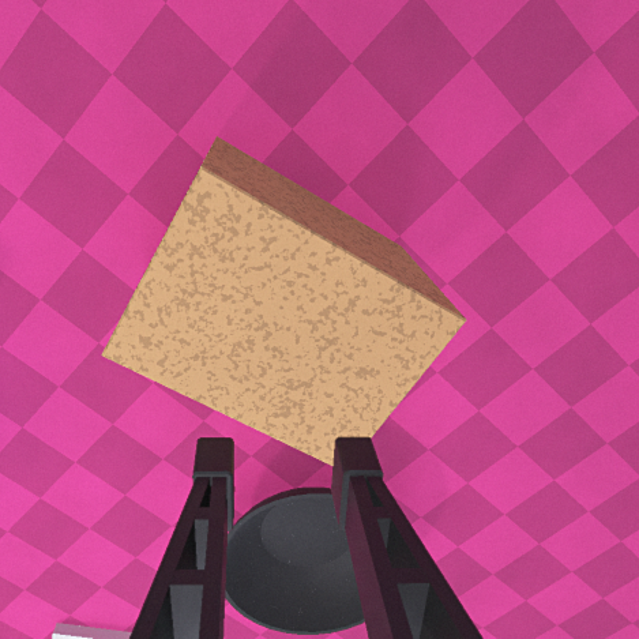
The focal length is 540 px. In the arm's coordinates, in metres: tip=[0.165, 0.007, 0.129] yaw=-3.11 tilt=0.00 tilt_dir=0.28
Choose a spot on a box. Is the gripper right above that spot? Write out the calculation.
Box: pixel (281, 309)
Spot straight below the gripper: (273, 356)
Offset right in the picture ≈ 0.003 m
Offset up in the picture ≈ 0.019 m
Picture right, in the arm's axes = (cos(yaw), sin(yaw)) = (cos(-3.11), sin(-3.11)) = (-1.000, -0.032)
Picture up, in the arm's axes = (-sin(yaw), cos(yaw)) = (0.032, -1.000)
Move = offset right × picture right + offset up × picture up = 0.003 × (-1.000, -0.032) + 0.019 × (0.032, -1.000) = (-0.002, -0.019) m
Target = tip + move = (0.165, 0.007) + (-0.002, -0.019) = (0.163, -0.012) m
Distance to move = √((-0.002)² + (-0.019)²) = 0.019 m
Lined up (within 0.02 m)? 0.019 < 0.02, so yes
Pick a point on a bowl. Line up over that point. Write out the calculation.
Bowl: pixel (293, 566)
Spot straight below the gripper: (273, 356)
Offset right in the picture ≈ 0.021 m
Offset up in the picture ≈ -0.212 m
Picture right, in the arm's axes = (cos(yaw), sin(yaw)) = (cos(-3.11), sin(-3.11)) = (-1.000, -0.032)
Picture up, in the arm's axes = (-sin(yaw), cos(yaw)) = (0.032, -1.000)
Move = offset right × picture right + offset up × picture up = 0.021 × (-1.000, -0.032) + (-0.212) × (0.032, -1.000) = (-0.028, 0.211) m
Target = tip + move = (0.165, 0.007) + (-0.028, 0.211) = (0.137, 0.218) m
Distance to move = √((-0.028)² + 0.211²) = 0.213 m
Lined up before the move (within 0.02 m)? 0.213 ≥ 0.02, so no
